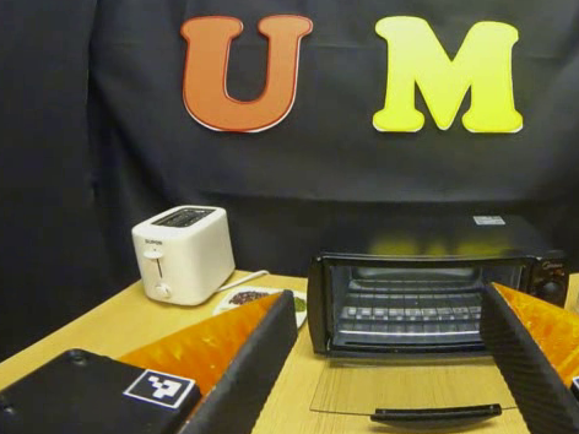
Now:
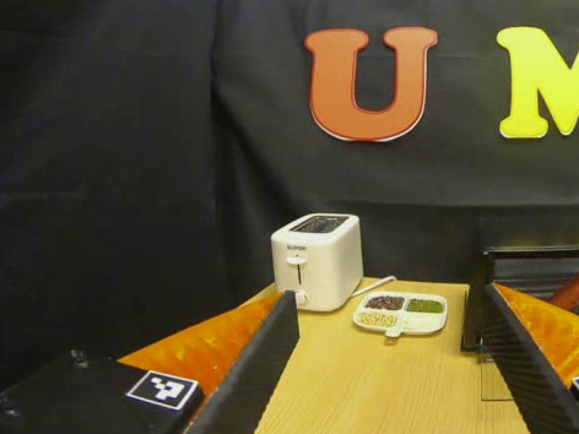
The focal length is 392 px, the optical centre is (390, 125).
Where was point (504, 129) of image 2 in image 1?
[378, 122]
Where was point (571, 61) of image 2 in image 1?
[453, 53]
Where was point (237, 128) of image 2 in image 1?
[115, 118]
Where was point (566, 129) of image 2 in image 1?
[444, 123]
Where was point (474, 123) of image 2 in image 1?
[347, 115]
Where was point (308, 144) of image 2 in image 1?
[181, 134]
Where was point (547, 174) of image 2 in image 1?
[425, 170]
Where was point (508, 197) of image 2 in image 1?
[379, 193]
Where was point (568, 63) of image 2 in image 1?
[450, 55]
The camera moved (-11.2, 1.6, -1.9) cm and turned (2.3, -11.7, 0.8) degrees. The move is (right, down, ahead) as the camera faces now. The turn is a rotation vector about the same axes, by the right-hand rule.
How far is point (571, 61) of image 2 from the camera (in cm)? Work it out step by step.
Match in image 1: (453, 53)
Lens distortion: too large to triangulate
Depth ~ 83.5 cm
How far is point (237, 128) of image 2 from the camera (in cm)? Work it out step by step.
Match in image 1: (115, 118)
Lens distortion: too large to triangulate
Depth ~ 89.6 cm
